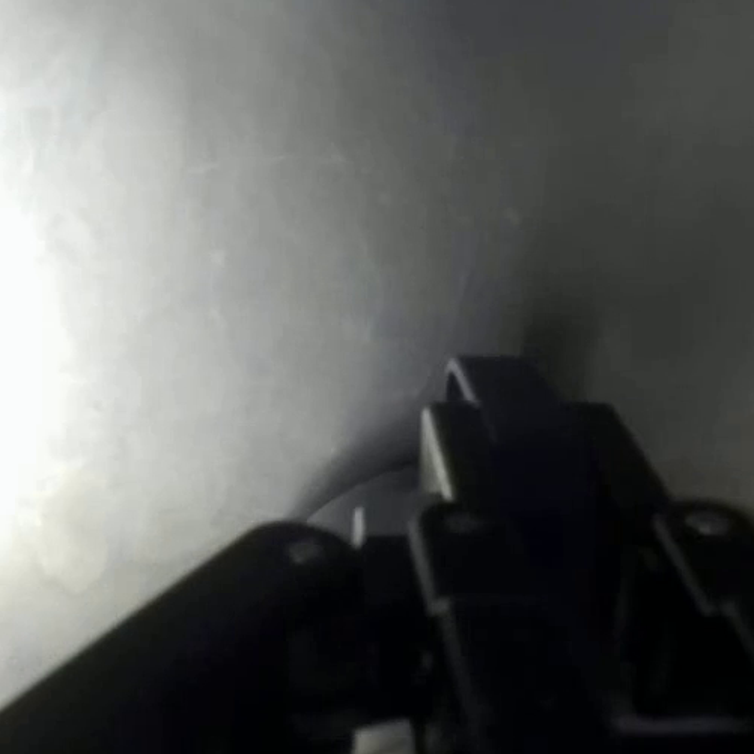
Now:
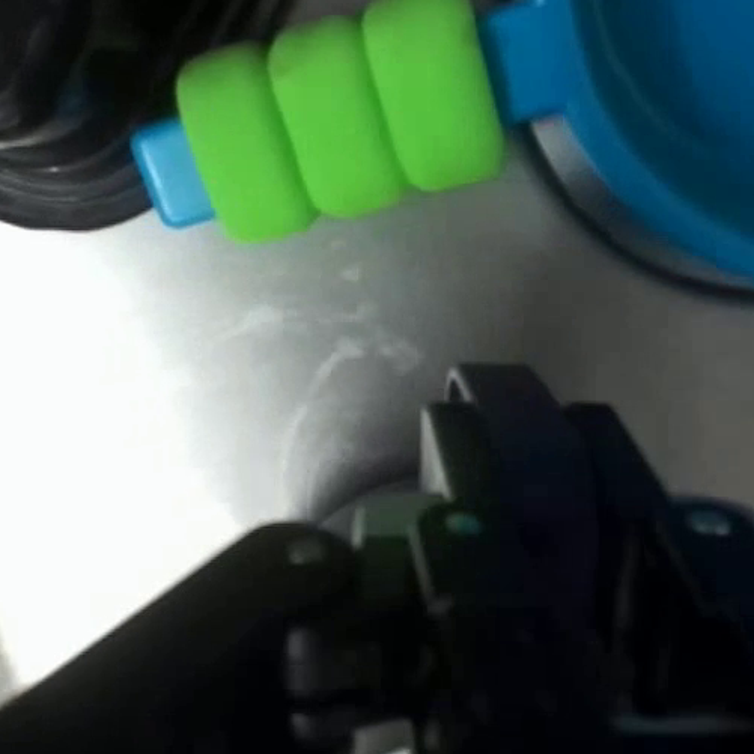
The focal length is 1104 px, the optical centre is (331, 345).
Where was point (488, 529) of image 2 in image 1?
on the gripper
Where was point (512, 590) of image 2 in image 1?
on the gripper
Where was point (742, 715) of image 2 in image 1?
on the gripper
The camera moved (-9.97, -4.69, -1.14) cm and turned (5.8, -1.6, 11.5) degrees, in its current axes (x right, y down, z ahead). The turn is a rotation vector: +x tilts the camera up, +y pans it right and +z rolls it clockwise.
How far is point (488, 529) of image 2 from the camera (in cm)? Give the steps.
In image 1: it moves with the camera, so can't triangulate
Estimated depth ≈ 12.6 cm
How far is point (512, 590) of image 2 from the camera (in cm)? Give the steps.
In image 1: it moves with the camera, so can't triangulate
Estimated depth ≈ 10.7 cm
